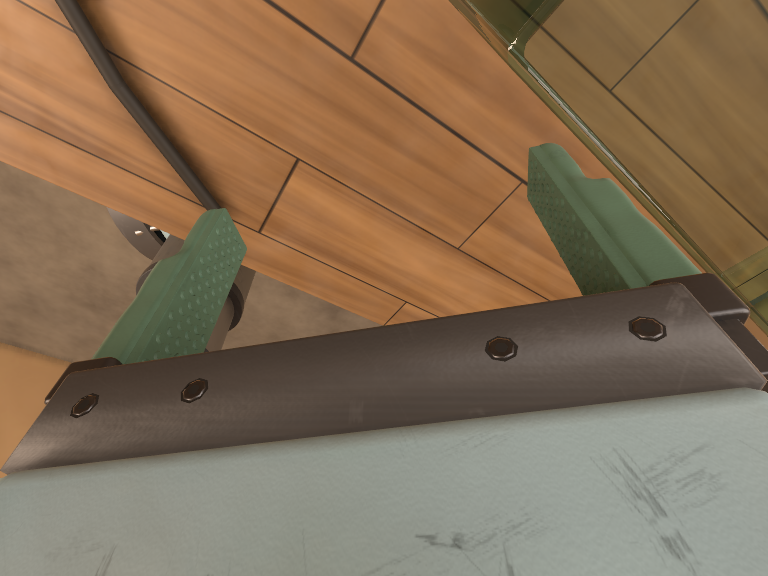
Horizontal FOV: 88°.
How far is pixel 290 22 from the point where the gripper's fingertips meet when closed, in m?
0.205

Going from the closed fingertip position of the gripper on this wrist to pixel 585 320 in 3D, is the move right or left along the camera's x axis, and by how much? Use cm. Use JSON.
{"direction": "right", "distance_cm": 3.4}

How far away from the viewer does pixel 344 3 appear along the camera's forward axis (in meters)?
0.267

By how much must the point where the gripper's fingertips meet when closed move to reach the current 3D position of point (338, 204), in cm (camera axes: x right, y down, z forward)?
(-3.9, -4.6, 22.1)

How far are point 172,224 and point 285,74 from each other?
18.5 cm

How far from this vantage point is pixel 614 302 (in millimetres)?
62

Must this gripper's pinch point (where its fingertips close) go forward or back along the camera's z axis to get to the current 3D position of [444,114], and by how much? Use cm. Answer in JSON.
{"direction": "forward", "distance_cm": 16.7}

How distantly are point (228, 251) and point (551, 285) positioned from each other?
0.385 meters

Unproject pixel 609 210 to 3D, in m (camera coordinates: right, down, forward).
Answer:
(0.057, -0.019, 0.100)

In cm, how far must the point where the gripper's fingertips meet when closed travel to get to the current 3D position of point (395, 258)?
26.6

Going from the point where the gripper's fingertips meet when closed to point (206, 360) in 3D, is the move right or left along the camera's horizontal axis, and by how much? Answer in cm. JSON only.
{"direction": "left", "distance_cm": 2.9}

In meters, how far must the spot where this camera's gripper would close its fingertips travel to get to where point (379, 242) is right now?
0.252

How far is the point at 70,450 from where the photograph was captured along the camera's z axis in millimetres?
62

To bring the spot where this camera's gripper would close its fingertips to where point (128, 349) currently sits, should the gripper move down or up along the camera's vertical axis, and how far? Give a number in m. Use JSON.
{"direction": "down", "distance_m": 0.047}

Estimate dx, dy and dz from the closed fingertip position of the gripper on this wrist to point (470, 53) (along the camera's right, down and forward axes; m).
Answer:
(0.066, -0.138, 0.139)

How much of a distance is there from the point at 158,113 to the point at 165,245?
0.387 metres

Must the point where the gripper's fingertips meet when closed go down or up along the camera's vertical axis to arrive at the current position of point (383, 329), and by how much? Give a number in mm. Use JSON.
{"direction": "down", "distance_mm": 39}

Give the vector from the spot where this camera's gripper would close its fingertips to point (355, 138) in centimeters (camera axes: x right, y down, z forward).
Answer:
(-2.0, -9.1, 17.9)

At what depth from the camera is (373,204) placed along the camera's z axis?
1.217 feet

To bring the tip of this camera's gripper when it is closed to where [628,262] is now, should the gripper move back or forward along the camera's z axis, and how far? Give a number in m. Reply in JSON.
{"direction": "back", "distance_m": 0.063}
